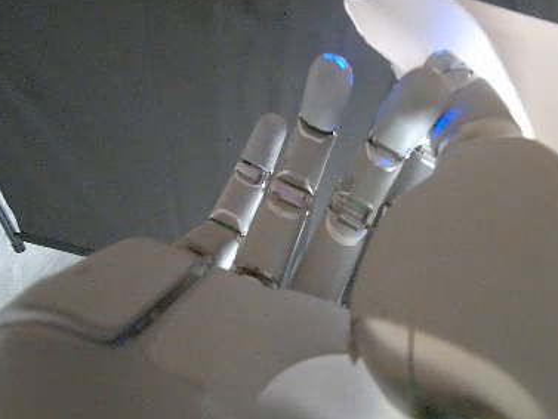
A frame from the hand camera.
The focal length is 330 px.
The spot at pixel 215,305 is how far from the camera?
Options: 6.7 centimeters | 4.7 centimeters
6.7 centimeters
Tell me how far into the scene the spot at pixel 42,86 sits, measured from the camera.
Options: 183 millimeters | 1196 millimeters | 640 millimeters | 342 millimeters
640 millimeters
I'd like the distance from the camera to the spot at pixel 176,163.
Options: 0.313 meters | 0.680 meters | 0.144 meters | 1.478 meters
0.680 meters
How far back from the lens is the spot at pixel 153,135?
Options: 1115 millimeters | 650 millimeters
650 millimeters
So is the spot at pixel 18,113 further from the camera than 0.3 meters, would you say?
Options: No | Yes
Yes
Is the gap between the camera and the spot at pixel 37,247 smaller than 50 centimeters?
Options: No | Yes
No
